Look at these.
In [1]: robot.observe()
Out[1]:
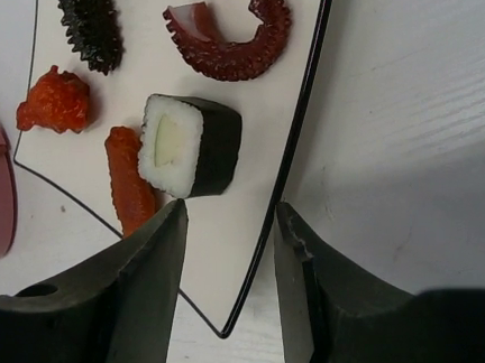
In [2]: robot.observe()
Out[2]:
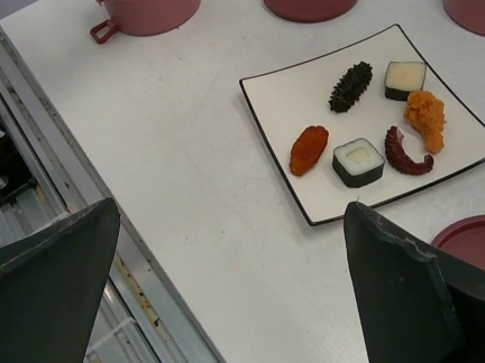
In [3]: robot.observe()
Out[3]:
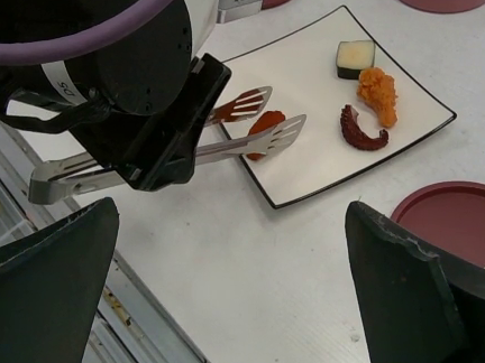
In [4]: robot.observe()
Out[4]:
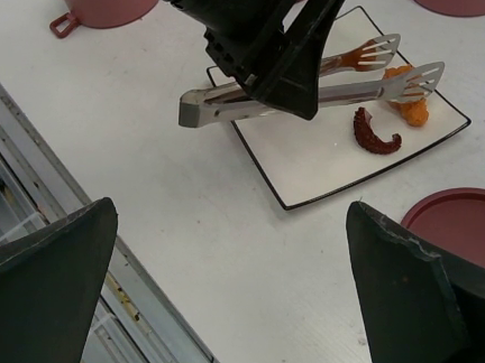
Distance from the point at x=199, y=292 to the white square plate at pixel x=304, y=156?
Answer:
roughly 17.5 cm
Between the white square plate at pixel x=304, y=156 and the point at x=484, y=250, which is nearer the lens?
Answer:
The nearer one is the point at x=484, y=250.
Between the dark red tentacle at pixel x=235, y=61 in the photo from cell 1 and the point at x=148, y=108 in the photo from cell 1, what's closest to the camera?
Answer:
I'd say the dark red tentacle at pixel x=235, y=61 in the photo from cell 1.
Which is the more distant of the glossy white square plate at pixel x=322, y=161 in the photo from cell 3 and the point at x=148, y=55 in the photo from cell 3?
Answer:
I think the glossy white square plate at pixel x=322, y=161 in the photo from cell 3.
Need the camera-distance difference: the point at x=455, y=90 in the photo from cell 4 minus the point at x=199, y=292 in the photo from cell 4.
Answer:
Approximately 7.9 cm.
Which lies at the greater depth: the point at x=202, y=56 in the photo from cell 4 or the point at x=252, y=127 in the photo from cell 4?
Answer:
The point at x=202, y=56 in the photo from cell 4 is more distant.
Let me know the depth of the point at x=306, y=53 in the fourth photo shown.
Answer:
Depth: 31.3 cm.
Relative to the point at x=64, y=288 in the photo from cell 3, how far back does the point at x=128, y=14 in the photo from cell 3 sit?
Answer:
The point at x=128, y=14 in the photo from cell 3 sits 3.6 cm further back.
